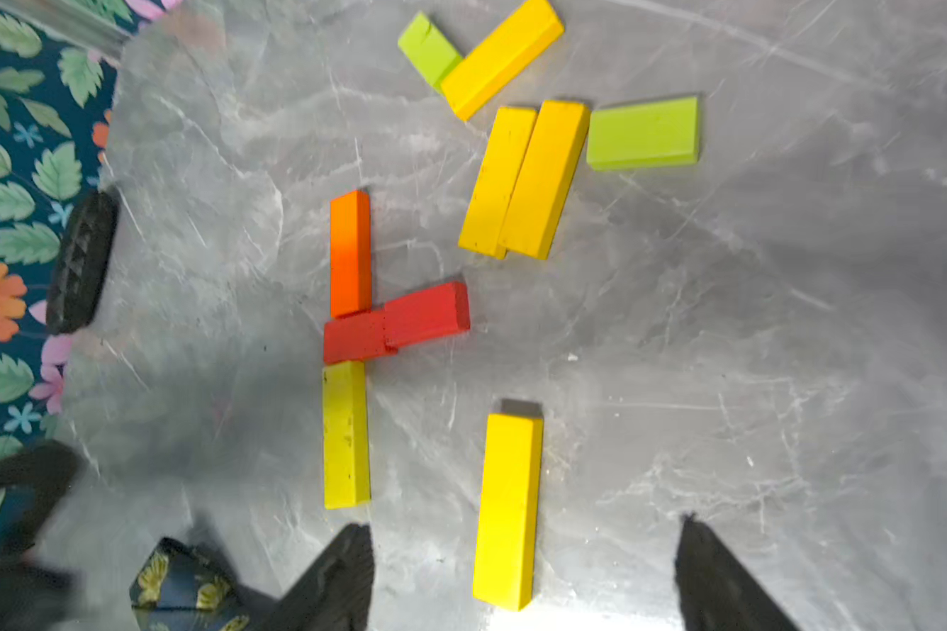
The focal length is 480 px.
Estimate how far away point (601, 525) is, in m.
0.249
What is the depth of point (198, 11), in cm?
58.1
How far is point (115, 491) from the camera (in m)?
0.478
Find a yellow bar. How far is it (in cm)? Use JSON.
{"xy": [561, 121], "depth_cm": 28.8}
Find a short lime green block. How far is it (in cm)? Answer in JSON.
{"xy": [651, 133], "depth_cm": 26.1}
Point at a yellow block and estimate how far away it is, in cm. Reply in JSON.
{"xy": [505, 552], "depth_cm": 25.9}
